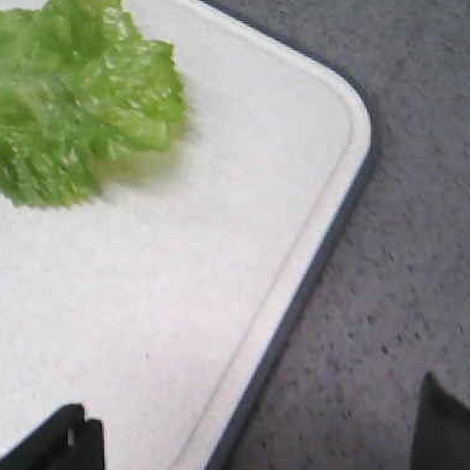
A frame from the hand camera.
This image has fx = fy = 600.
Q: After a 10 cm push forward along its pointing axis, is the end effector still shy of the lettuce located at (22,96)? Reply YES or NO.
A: YES
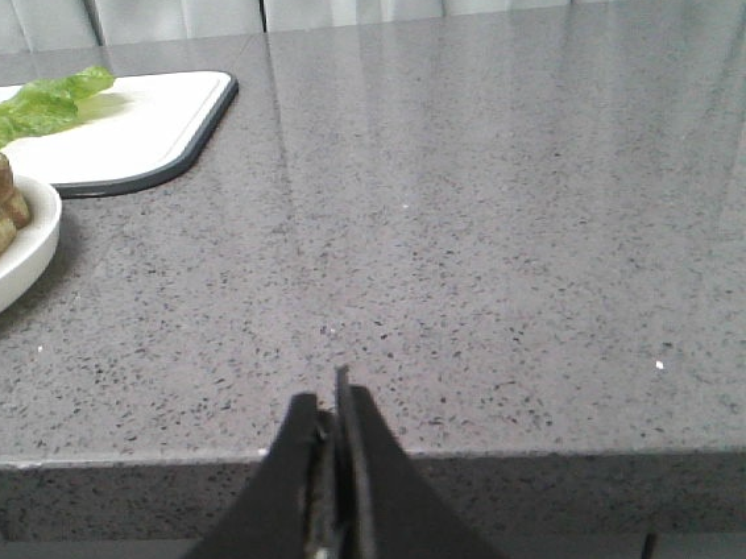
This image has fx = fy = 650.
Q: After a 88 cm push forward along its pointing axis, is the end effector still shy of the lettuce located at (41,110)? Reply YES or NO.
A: NO
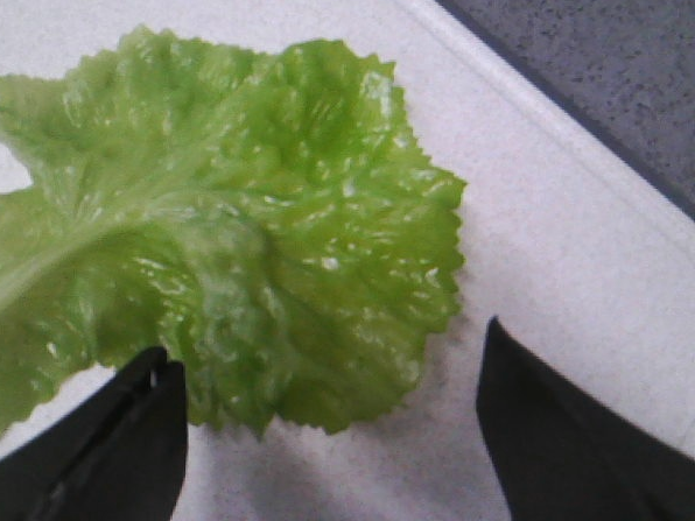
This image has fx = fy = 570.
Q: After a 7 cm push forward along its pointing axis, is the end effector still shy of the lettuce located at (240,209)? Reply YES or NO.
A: NO
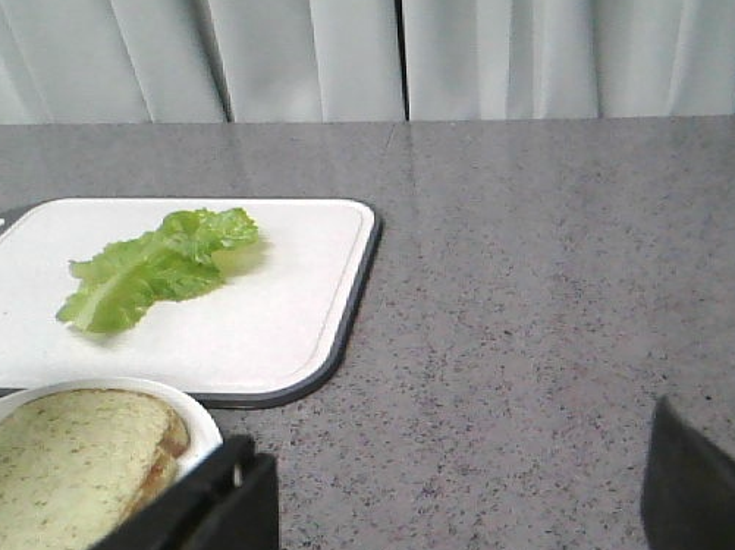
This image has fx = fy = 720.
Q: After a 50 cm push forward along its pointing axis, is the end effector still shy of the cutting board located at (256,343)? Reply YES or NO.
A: NO
